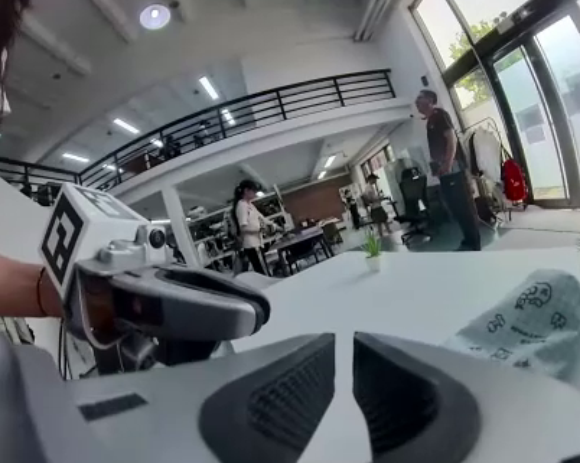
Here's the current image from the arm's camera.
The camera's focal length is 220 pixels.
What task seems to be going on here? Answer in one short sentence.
Someone seems to be using hand-held grippers at a white table with a cloth on it, perhaps to handle the cloth.
Between the point at x=277, y=181 and the spot seen at x=527, y=318, which is nearer the lens?
spot seen at x=527, y=318
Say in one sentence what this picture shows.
A wide-angle view over a gripper's dark ribbed fingers shows a white table with a patterned cloth and a small potted plant, with people standing in a large room behind it.
For this image, determine the depth of the point at x=537, y=205. (in m) Number only.
1.87
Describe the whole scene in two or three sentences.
In the foreground, a gripper's ribbed fingers point over a white table holding a grey-green printed cloth and a small green plant, while another device with a black-and-white marker is at the left beside a person's arm. Behind the table is a bright, high-ceilinged room with several people, desks and an office chair. A balcony with black railings runs above, and tall windows and a red bag are on the right.
